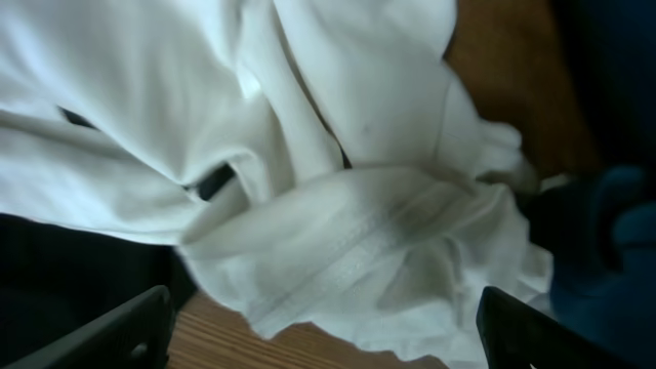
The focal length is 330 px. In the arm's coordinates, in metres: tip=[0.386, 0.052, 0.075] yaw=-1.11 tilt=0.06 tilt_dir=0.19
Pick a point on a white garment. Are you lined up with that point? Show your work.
White garment: pixel (338, 236)
Where the gripper would land: (325, 233)
Offset right in the image ≈ 0.005 m
Offset up in the image ≈ 0.000 m
Image right, in the arm's axes = (cos(yaw), sin(yaw)) = (cos(-1.11), sin(-1.11)) = (0.445, -0.896)
Image up, in the arm's axes = (-sin(yaw), cos(yaw)) = (0.896, 0.445)
Move = offset right × image right + offset up × image up = 0.005 × (0.445, -0.896) + 0.000 × (0.896, 0.445) = (0.002, -0.004) m
New position = tip + move = (0.386, 0.052) + (0.002, -0.004) = (0.388, 0.048) m
Length of the move = √(0.002² + (-0.004)²) = 0.004 m
Lined up (within 0.02 m)? 0.004 < 0.02, so yes
